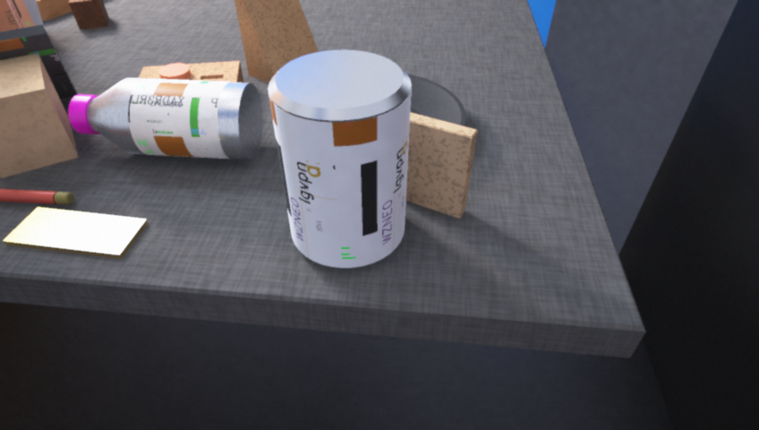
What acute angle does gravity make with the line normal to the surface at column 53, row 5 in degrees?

About 90 degrees

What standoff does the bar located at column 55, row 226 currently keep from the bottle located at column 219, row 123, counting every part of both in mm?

About 59 millimetres

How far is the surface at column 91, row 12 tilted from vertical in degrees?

About 0 degrees

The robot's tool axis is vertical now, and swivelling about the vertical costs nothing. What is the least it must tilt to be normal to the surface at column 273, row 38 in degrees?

About 66 degrees

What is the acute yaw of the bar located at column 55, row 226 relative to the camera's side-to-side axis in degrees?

About 9 degrees

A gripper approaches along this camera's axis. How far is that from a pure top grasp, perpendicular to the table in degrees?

About 48 degrees

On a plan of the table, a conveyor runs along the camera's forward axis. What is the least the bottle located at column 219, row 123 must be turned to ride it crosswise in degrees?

About 5 degrees

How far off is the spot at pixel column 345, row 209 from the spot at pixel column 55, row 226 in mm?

About 204 millimetres

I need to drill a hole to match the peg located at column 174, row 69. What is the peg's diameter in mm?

About 27 millimetres

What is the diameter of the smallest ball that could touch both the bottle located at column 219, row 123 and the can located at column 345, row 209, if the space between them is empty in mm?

About 64 millimetres

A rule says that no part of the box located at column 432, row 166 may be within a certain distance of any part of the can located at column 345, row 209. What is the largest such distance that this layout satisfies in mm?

About 10 millimetres

